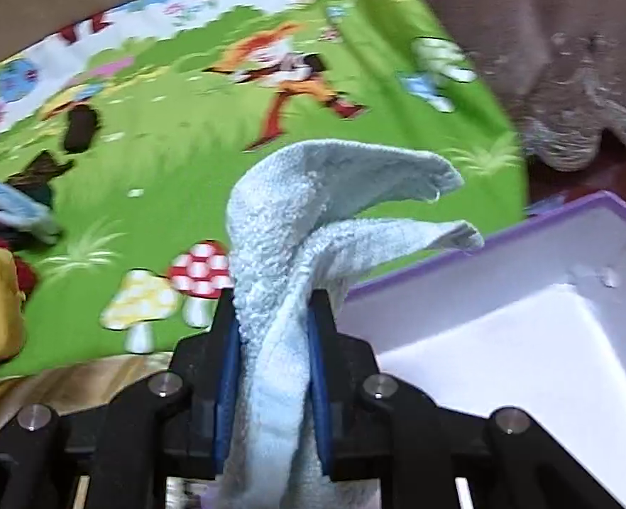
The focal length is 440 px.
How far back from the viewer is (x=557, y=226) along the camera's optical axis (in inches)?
10.73

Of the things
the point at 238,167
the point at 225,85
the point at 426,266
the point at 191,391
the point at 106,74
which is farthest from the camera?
the point at 106,74

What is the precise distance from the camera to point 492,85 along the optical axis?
2.527ft

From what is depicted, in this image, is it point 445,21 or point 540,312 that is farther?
point 445,21

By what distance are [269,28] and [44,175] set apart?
1.178 ft

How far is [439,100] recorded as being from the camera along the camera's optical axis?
35.9 centimetres

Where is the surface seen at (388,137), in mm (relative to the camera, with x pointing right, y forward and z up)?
(65, 357, 97)

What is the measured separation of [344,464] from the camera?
0.07 metres

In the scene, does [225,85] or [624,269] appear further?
[225,85]

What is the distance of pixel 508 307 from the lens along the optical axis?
34.9cm

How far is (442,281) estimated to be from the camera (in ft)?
0.94

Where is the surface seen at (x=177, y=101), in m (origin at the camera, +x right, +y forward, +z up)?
(-0.158, 0.472, 0.177)

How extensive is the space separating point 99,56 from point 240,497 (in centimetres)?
74.5

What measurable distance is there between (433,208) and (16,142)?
587mm

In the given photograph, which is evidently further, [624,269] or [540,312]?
[540,312]

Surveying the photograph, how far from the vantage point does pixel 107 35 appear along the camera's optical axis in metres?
0.63

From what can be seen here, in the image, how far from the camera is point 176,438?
70mm

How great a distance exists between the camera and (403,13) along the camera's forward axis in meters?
0.37

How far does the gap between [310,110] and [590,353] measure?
34.2 cm

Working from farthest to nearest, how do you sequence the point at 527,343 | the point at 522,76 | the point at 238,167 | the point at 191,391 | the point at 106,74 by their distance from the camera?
the point at 522,76
the point at 106,74
the point at 238,167
the point at 527,343
the point at 191,391

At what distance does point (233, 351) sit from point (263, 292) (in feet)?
0.06

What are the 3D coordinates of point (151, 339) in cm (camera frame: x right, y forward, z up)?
(-11.0, 28.5, -6.2)
